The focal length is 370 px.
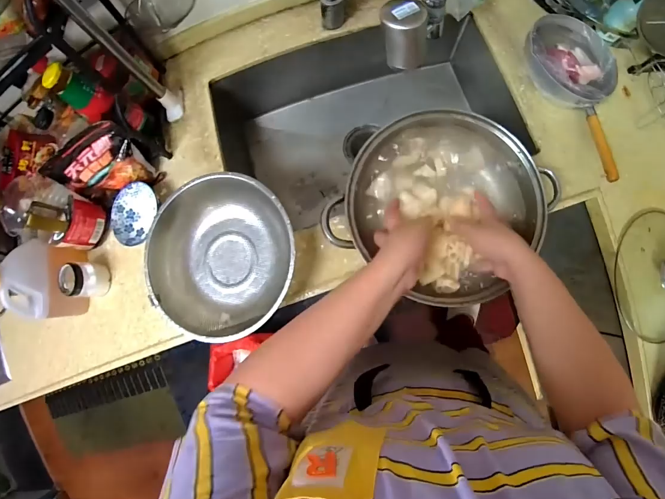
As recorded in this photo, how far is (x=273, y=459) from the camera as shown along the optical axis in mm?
270

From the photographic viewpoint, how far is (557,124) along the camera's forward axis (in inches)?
22.86

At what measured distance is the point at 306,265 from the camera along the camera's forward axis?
0.614 m

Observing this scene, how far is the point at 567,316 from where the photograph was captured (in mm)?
331

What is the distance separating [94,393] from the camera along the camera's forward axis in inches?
58.10

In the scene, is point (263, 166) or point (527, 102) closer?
point (527, 102)

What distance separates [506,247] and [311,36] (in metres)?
0.532

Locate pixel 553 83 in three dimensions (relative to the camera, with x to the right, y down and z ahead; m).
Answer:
(0.377, -0.306, 0.529)

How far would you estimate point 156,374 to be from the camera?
57.57 inches

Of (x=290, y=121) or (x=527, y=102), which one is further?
(x=290, y=121)

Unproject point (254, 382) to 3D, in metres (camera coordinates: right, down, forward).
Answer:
(-0.080, 0.125, 0.336)

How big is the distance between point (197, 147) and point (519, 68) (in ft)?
2.070

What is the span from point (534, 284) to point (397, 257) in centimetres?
16.4

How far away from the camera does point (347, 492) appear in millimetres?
205

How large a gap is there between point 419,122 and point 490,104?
0.319 meters

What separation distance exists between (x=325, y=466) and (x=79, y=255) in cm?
71.5

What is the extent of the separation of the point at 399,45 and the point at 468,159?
235 mm

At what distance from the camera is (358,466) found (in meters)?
0.230

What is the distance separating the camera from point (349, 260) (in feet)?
1.967

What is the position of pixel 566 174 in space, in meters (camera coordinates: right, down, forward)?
(0.425, -0.147, 0.578)
